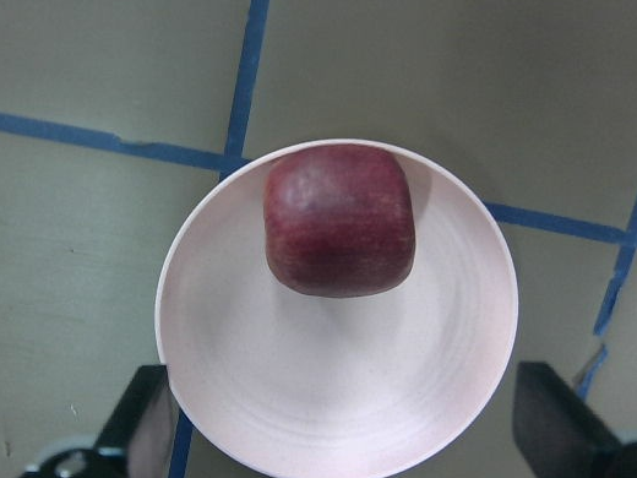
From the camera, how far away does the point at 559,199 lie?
33.8cm

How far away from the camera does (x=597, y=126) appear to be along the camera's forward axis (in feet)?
1.085

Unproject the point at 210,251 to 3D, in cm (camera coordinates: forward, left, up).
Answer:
(31.1, 5.9, -0.7)

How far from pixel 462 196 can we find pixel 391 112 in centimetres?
6.1

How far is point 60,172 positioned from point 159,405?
0.215 metres

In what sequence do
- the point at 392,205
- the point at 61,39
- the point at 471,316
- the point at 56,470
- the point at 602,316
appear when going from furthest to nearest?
the point at 602,316 → the point at 471,316 → the point at 61,39 → the point at 392,205 → the point at 56,470

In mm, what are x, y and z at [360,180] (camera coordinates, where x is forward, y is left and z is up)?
(256, -19, 26)

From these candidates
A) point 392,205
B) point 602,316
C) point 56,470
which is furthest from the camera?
point 602,316

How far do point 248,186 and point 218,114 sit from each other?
45 millimetres

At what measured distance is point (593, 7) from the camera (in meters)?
0.316

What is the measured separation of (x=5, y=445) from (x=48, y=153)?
7.04 inches

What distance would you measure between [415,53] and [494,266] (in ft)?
0.406

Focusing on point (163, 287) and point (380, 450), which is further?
point (380, 450)

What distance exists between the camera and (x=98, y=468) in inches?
3.94

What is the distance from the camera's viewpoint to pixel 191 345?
1.047 feet

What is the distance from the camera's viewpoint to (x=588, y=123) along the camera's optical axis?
1.082 feet

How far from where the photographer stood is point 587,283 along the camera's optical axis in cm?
35.2

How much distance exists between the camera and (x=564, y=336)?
0.358 m

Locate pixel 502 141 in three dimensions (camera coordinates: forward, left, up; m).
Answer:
(0.327, -0.104, 0.055)

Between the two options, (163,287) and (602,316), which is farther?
(602,316)

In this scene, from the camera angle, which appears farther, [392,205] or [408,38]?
[408,38]

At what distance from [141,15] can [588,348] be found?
325mm

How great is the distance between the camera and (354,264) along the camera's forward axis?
25.9 centimetres
